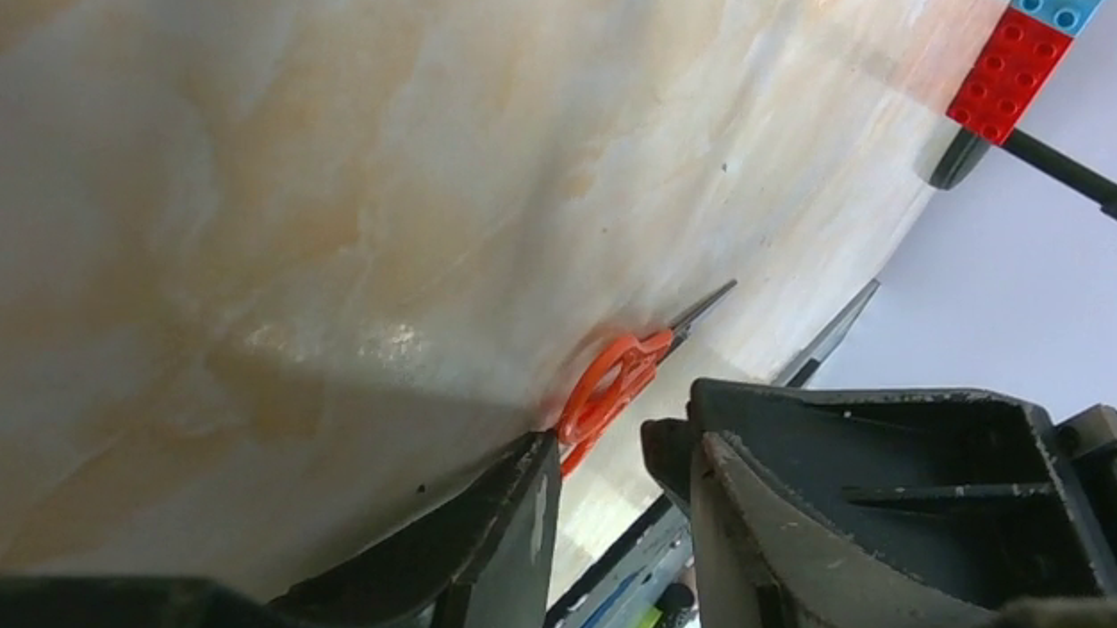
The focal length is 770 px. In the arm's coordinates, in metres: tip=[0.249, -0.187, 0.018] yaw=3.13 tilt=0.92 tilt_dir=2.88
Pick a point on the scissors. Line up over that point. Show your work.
Scissors: at (618, 377)
Where the gripper would land: (569, 420)
Gap right in the picture ≈ 0.015 m
Gap up in the picture ≈ -0.006 m, ignoring height (the point only appears above the landing spot because of the viewpoint)
Picture right, in the arm's axes = (cos(yaw), sin(yaw)) = (cos(3.13), sin(3.13)) = (-1.000, 0.012)
Picture up, in the arm's axes = (-sin(yaw), cos(yaw)) = (-0.012, -1.000)
Move = gap right · picture right + gap up · picture up = 0.015 · (-1.000, 0.012) + (-0.006) · (-0.012, -1.000) = (-0.015, 0.006) m
Target = tip + move = (0.249, -0.187) + (-0.015, 0.006) = (0.234, -0.181) m
Length of the move = √((-0.015)² + 0.006²) = 0.016 m
Lined up already (within 0.02 m)? 0.016 < 0.02, so yes
